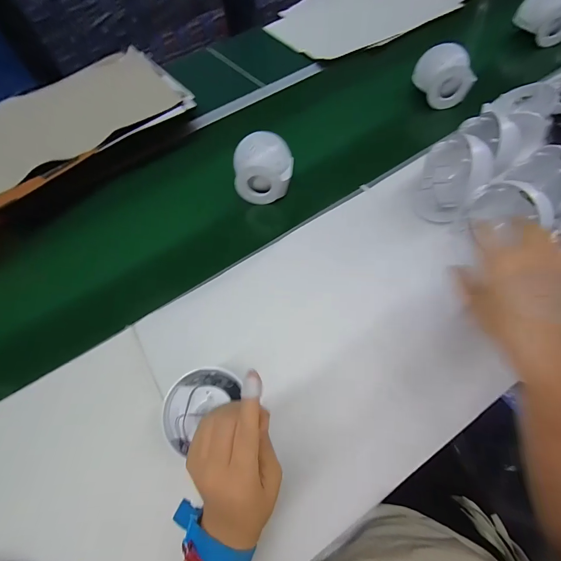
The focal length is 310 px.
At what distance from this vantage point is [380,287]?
489 mm

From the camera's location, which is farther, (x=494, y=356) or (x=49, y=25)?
(x=49, y=25)

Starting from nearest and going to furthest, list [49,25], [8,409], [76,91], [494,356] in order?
[494,356] < [8,409] < [76,91] < [49,25]

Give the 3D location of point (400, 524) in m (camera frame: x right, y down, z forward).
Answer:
(0.148, 0.300, 0.383)

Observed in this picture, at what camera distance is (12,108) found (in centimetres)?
73.0

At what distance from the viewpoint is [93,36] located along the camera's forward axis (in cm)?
152.3

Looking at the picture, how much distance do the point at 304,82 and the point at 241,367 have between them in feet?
2.37

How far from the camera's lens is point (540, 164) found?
1.533ft

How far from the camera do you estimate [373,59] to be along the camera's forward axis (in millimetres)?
805

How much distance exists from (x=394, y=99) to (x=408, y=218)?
381 millimetres

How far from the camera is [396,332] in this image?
0.46 metres

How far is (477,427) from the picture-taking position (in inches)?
23.77

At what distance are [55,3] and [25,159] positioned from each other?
1130 mm

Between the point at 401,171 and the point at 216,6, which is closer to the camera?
the point at 401,171

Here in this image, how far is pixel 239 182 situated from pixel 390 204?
0.28 metres

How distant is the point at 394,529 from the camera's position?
375 mm

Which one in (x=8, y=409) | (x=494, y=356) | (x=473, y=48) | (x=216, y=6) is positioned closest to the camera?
(x=494, y=356)

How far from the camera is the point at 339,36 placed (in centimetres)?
106.8

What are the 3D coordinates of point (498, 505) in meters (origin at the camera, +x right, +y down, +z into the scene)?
(0.385, 0.398, 0.549)

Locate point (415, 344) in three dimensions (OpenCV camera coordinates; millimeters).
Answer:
(194, 92, 447)

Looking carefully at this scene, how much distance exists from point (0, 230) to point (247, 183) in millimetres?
493

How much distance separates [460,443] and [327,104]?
82.1 centimetres

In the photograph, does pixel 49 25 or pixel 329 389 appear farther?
pixel 49 25
